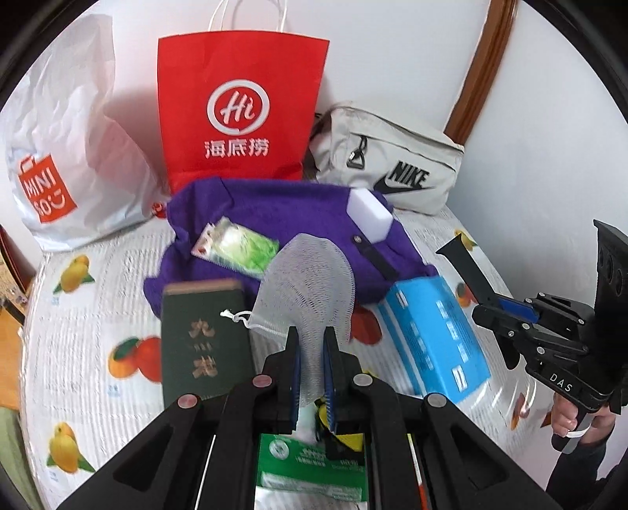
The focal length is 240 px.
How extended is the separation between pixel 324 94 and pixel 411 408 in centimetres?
52.2

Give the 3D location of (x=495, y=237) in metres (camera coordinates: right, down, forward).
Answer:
(0.532, -0.099, 0.536)

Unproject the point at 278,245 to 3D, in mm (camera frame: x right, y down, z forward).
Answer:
(-40, -33, 300)

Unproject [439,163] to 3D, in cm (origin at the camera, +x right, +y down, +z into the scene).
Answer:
(27.0, -22.8, 41.5)

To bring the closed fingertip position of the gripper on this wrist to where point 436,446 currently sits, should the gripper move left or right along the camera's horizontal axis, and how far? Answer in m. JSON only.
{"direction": "right", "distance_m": 0.036}

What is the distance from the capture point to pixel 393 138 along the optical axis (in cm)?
37.3

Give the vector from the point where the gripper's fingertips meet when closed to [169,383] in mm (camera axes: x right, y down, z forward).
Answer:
(-107, 50, 17)

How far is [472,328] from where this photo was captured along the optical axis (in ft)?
1.045

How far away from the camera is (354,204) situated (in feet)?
1.239

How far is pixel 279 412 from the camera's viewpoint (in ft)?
0.220

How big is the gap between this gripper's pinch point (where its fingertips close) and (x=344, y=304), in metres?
0.030

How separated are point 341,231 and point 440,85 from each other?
20.76 inches

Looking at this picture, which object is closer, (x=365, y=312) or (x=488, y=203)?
(x=365, y=312)

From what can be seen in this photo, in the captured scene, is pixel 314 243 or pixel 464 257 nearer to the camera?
pixel 314 243

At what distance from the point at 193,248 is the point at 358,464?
306 mm

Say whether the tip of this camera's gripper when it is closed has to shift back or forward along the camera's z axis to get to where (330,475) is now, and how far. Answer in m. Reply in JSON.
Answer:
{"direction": "forward", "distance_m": 0.024}

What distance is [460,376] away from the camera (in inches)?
7.95

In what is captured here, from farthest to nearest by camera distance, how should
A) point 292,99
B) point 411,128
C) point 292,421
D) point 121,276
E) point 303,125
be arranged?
point 411,128 → point 303,125 → point 292,99 → point 121,276 → point 292,421

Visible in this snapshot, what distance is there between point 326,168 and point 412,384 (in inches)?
15.16

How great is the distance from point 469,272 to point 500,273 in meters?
0.558

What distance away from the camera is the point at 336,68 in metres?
0.348

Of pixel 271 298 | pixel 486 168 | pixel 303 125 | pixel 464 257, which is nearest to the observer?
pixel 271 298

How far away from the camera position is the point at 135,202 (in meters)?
0.271

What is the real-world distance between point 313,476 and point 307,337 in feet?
0.455

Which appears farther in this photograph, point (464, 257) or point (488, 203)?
point (488, 203)

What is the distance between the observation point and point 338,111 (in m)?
0.358

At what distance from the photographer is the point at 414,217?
46.7 centimetres
